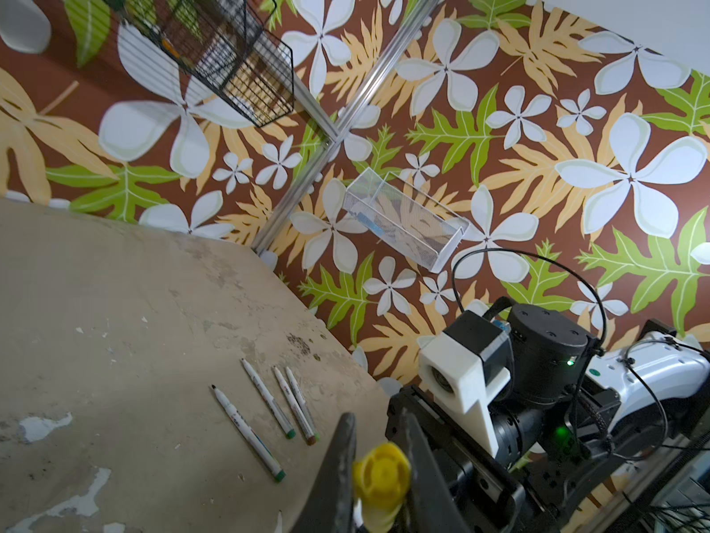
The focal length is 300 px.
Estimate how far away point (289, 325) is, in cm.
63.5
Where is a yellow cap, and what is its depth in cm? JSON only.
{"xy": [382, 472], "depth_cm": 6.8}
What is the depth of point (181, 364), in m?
0.370
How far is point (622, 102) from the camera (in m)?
0.660
